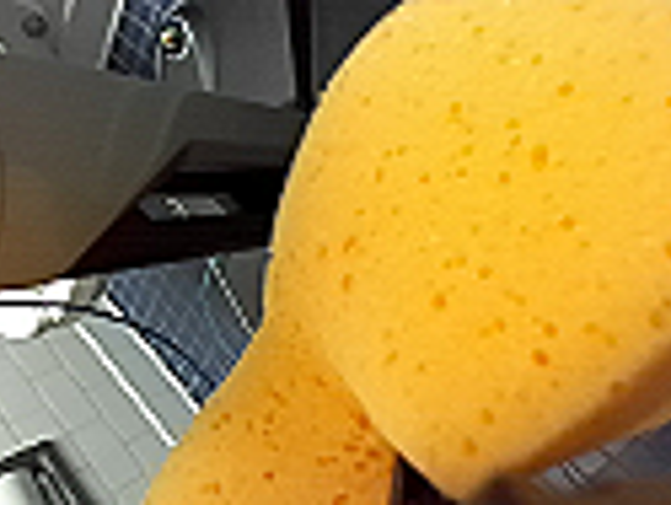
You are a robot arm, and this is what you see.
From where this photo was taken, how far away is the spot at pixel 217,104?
about 0.220 meters
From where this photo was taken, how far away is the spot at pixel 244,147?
about 0.229 meters
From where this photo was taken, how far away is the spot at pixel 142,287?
about 1.129 meters
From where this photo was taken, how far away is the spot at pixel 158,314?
about 1.115 meters
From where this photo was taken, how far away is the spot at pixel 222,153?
about 0.219 meters
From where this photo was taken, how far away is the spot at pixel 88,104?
about 0.167 meters
